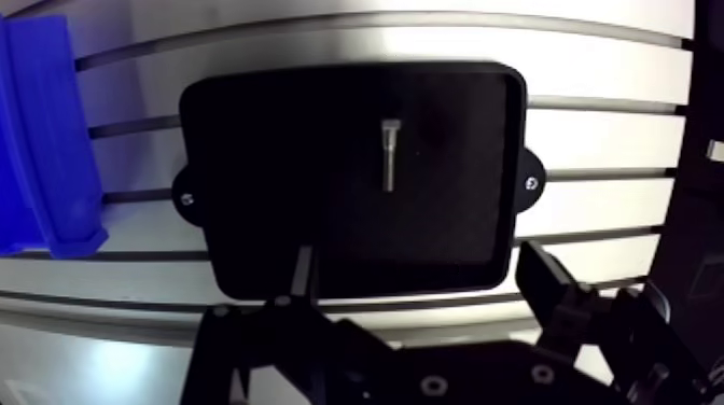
Which of these two is further from the camera: the spot at pixel (595, 80), the spot at pixel (165, 291)?
the spot at pixel (165, 291)
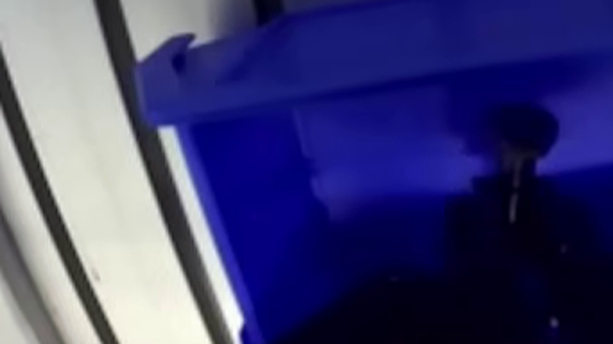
Which of these two is further from the camera: the blue bin near (350, 63), the spot at pixel (65, 314)?
the spot at pixel (65, 314)
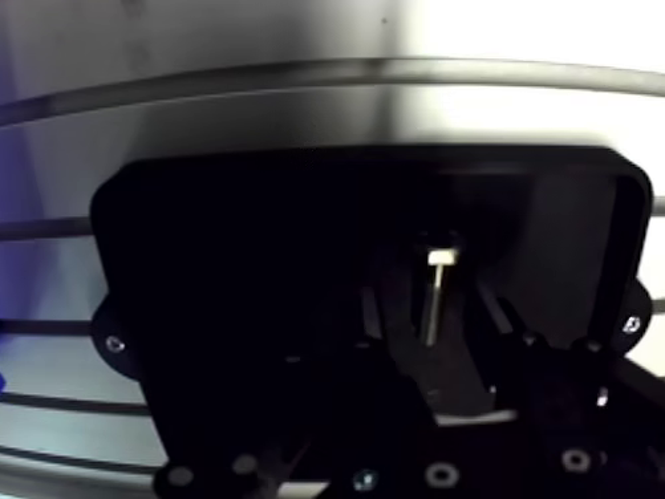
Which of these two is further from the camera: the spot at pixel (64, 360), the spot at pixel (398, 71)?
the spot at pixel (64, 360)
